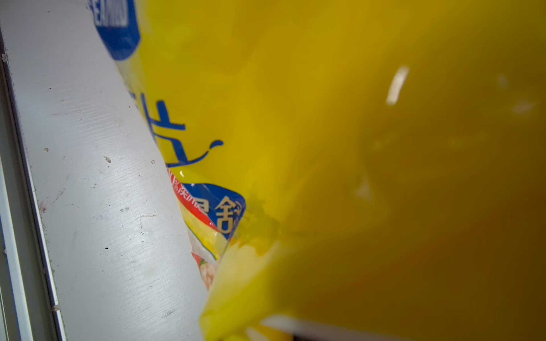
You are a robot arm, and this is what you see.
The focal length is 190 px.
measured distance the spot at pixel x=85, y=180 to the spot at pixel x=77, y=236 (inches) = 2.2
measured distance the spot at pixel x=69, y=311 to the spot at pixel x=133, y=163 (inches) = 5.7
measured distance the spot at pixel x=131, y=202 to the spot at pixel x=341, y=326 (inches) = 9.4
the spot at pixel x=69, y=311 vs the spot at pixel x=341, y=326 nearer camera = spot at pixel x=341, y=326
the spot at pixel x=131, y=202 distance from lens (inches) = 8.6
